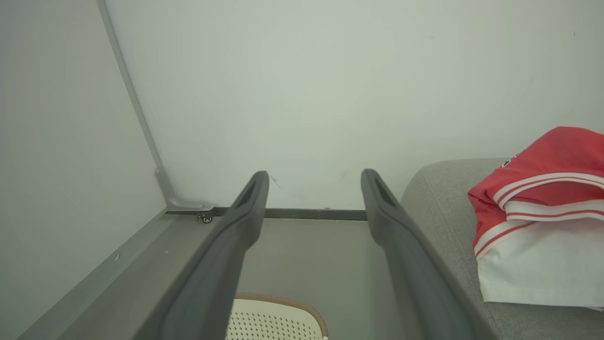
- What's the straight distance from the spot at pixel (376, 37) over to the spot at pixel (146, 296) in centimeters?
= 105.5
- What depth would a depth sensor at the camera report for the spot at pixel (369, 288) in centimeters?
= 70.3
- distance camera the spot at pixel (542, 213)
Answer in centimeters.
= 25.3
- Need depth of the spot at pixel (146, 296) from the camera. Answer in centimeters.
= 75.2
